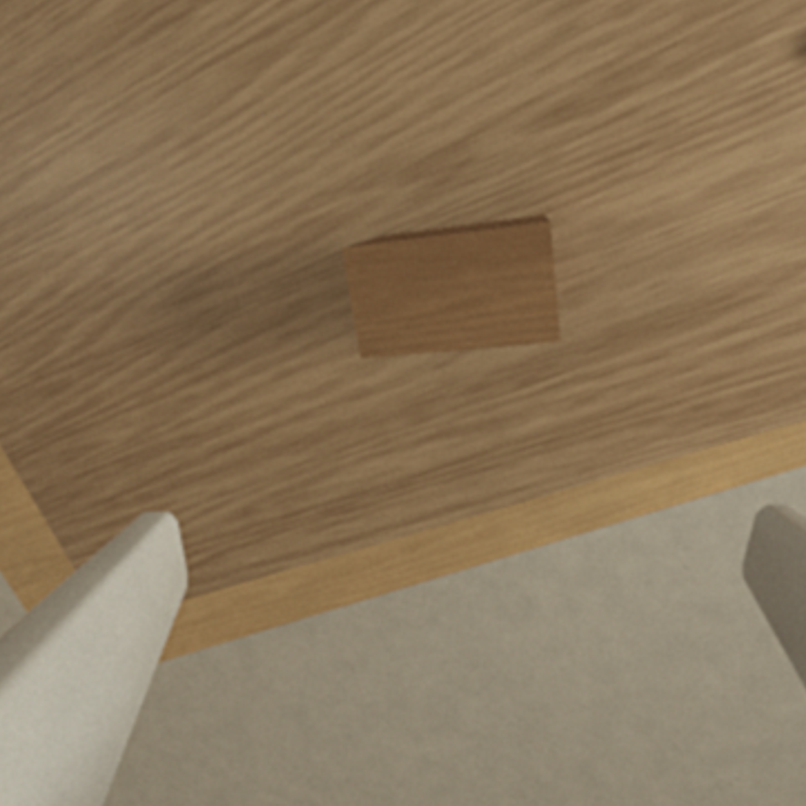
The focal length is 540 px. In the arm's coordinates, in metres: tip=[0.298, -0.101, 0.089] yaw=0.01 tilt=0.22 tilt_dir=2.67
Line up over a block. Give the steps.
Block: at (455, 288)
Spot straight below the gripper: (505, 320)
Error right in the image ≈ -0.018 m
Error up in the image ≈ 0.026 m
Image right, in the arm's axes = (cos(yaw), sin(yaw)) = (cos(0.01), sin(0.01)) = (1.000, 0.010)
Image up, in the arm's axes = (-sin(yaw), cos(yaw)) = (-0.010, 1.000)
Move = error right × image right + error up × image up = -0.018 × (1.000, 0.010) + 0.026 × (-0.010, 1.000) = (-0.018, 0.026) m
New position = tip + move = (0.298, -0.101) + (-0.018, 0.026) = (0.280, -0.075) m
Length of the move = √((-0.018)² + 0.026²) = 0.032 m
Already lined up (within 0.02 m)? 0.032 ≥ 0.02, so no
